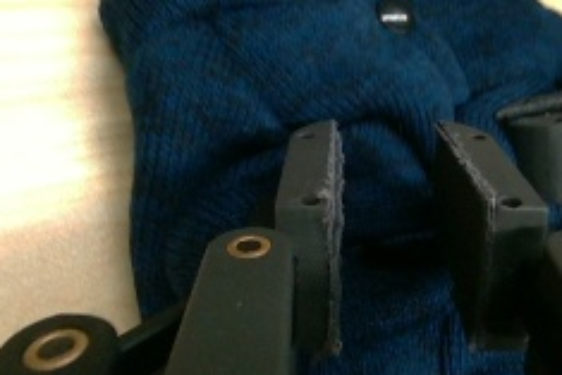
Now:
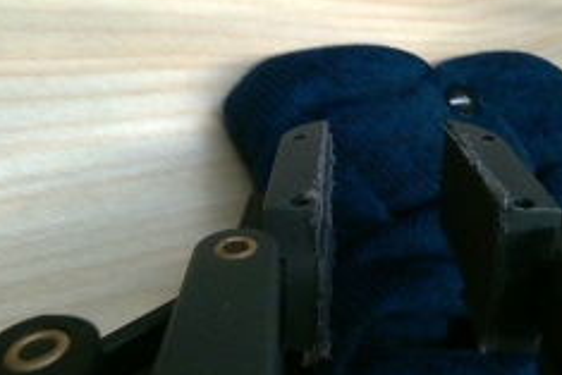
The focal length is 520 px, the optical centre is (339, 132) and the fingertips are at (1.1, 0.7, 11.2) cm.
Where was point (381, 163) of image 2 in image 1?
[280, 76]
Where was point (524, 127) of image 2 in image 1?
[464, 48]
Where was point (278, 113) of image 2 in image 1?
[155, 13]
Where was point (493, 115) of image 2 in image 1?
[431, 34]
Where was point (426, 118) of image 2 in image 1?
[345, 28]
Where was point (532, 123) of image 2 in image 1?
[473, 42]
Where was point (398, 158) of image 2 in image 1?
[302, 72]
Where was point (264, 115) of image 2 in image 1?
[137, 16]
